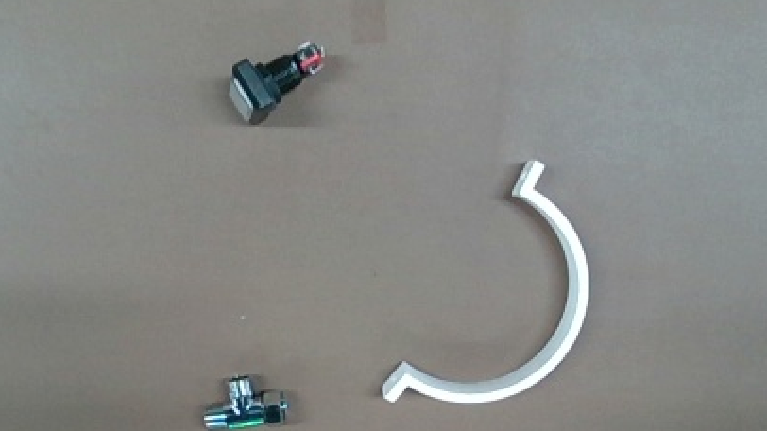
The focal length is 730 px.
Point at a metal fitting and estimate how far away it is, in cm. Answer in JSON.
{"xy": [242, 405], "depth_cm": 52.5}
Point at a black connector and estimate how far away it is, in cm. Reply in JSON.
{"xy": [271, 82], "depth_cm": 46.8}
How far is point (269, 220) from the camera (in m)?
0.518
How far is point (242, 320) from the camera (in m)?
0.530
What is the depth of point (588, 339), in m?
0.529
